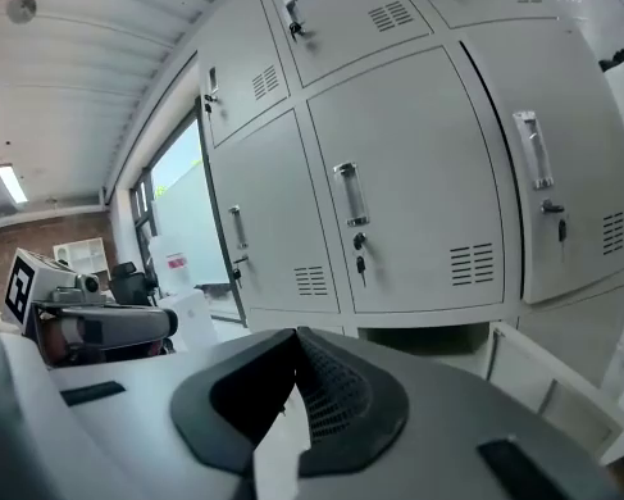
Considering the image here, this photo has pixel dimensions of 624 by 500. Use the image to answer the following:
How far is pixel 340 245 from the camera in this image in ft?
1.131

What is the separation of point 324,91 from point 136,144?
9.540 feet

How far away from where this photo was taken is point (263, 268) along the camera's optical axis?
1.450 feet

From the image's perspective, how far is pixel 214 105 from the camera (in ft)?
1.326

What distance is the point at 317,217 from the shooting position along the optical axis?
13.84 inches

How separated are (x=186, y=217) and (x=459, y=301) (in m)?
2.394

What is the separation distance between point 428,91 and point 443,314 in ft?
1.154

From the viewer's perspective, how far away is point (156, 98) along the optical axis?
4.051 feet

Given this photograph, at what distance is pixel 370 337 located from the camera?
39.0 centimetres

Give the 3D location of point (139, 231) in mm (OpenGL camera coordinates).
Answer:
(-3079, 270, -2699)

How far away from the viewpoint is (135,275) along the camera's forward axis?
2.131 meters

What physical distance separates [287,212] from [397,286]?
245mm

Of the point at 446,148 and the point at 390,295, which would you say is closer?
the point at 446,148

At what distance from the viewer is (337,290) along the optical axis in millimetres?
367

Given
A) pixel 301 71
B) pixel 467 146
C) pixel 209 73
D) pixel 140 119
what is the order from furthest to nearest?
pixel 140 119 > pixel 209 73 > pixel 301 71 > pixel 467 146

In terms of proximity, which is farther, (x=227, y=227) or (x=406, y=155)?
(x=227, y=227)

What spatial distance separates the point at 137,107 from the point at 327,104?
8.490 feet

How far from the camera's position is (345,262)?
0.348 meters

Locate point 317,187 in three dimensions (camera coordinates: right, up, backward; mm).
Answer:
(10, 112, -338)

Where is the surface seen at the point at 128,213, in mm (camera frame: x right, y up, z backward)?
(-3300, 593, -2601)

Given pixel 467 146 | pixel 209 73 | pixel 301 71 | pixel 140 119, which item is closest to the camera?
pixel 467 146

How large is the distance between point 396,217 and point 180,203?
2409 mm

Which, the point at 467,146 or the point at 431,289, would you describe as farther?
the point at 431,289
